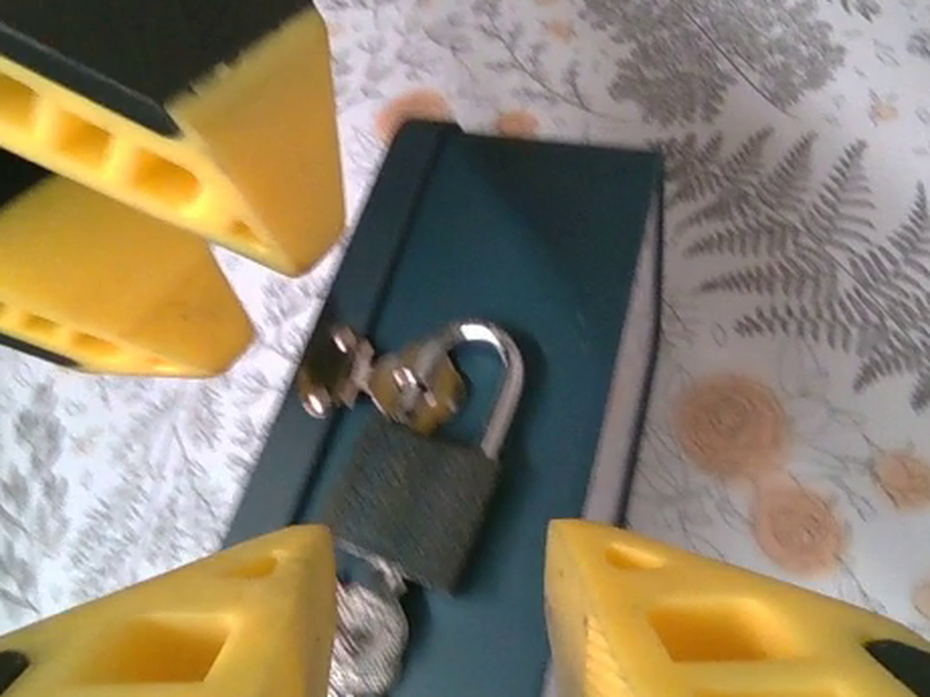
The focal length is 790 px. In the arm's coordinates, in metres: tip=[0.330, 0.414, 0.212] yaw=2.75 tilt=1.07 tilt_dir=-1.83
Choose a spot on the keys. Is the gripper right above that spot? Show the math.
Keys: pixel (354, 376)
Where the gripper would land: (527, 651)
Error right in the picture: about -0.036 m
Error up in the picture: about 0.060 m
Picture right, in the arm's axes = (cos(yaw), sin(yaw)) = (cos(2.75), sin(2.75)) = (-0.924, 0.382)
Picture up, in the arm's axes = (-sin(yaw), cos(yaw)) = (-0.382, -0.924)
Move = error right * picture right + error up * picture up = -0.036 * (-0.924, 0.382) + 0.060 * (-0.382, -0.924) = (0.010, -0.069) m
Target = tip + move = (0.330, 0.414) + (0.010, -0.069) = (0.340, 0.345) m
Length of the move = sqrt(0.010^2 + (-0.069)^2) = 0.070 m
Lined up (within 0.02 m)? 0.070 >= 0.02, so no
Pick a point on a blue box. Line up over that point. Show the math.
Blue box: pixel (567, 239)
Where the gripper would land: (527, 651)
Error right in the picture: about 0.018 m
Error up in the picture: about 0.092 m
Picture right, in the arm's axes = (cos(yaw), sin(yaw)) = (cos(2.75), sin(2.75)) = (-0.924, 0.382)
Picture up, in the arm's axes = (-sin(yaw), cos(yaw)) = (-0.382, -0.924)
Move = error right * picture right + error up * picture up = 0.018 * (-0.924, 0.382) + 0.092 * (-0.382, -0.924) = (-0.052, -0.078) m
Target = tip + move = (0.330, 0.414) + (-0.052, -0.078) = (0.278, 0.336) m
Length of the move = sqrt((-0.052)^2 + (-0.078)^2) = 0.094 m
Lined up before the move (within 0.02 m)? 0.094 >= 0.02, so no
